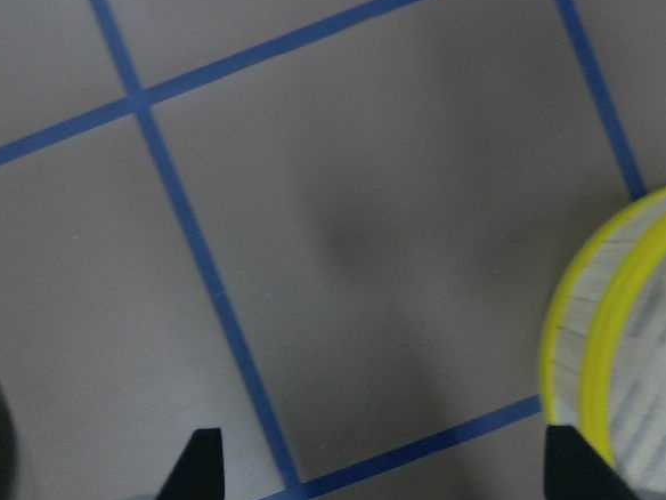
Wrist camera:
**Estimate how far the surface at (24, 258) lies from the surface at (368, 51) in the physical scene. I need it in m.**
Straight line: 0.228 metres.

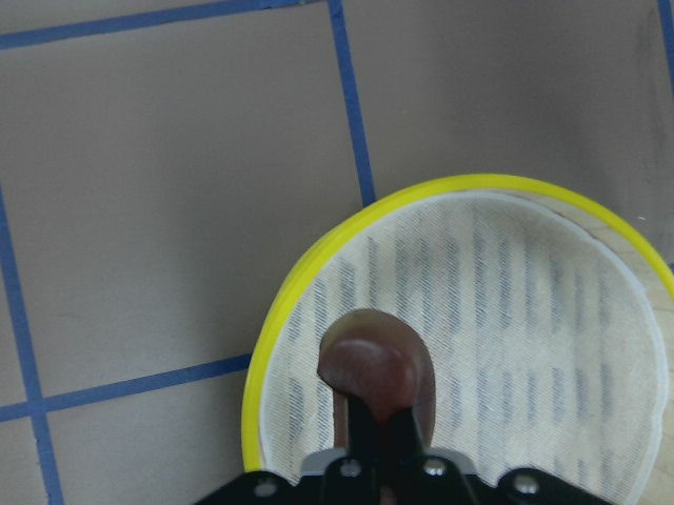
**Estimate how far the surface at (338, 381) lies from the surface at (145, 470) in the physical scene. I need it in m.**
Straight line: 0.242 metres.

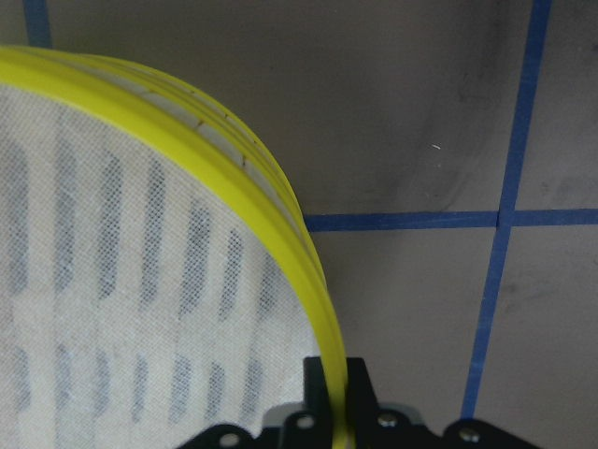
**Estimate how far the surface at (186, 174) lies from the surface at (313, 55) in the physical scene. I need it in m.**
Straight line: 0.105 metres.

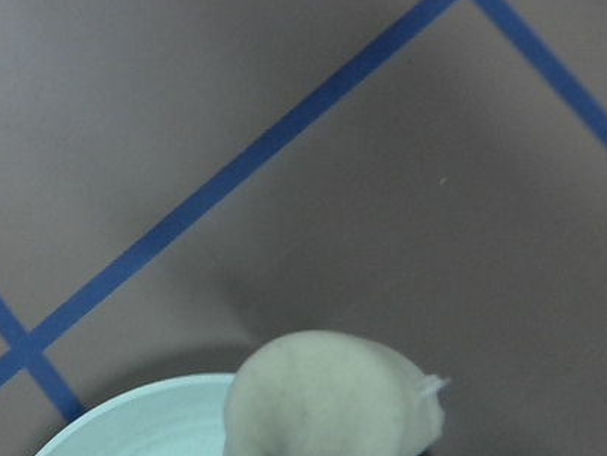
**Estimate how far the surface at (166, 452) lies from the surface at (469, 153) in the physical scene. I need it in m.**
Straight line: 0.174 metres.

